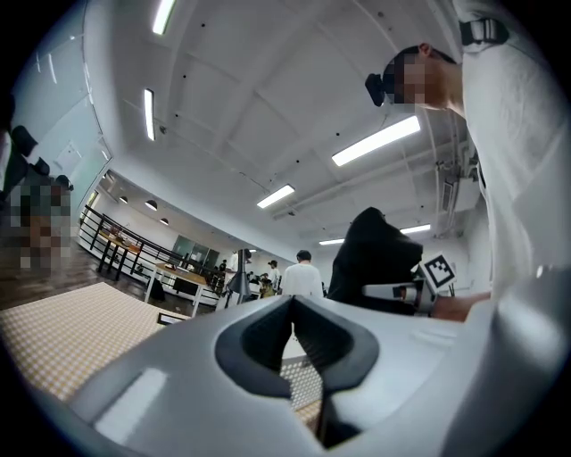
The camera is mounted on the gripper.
Seen from the camera, of the spot at 280,102 and the spot at 230,190 the further one is the spot at 230,190.
From the spot at 383,132 to the spot at 345,120 it is 0.96 m.
Along the camera's viewing axis, the spot at 274,162 is 3.00 m out.
From where the picture was taken, the spot at 345,120 is about 1.82 m away.
Between the spot at 230,108 and the spot at 413,220, the one more in the foreground is the spot at 230,108.
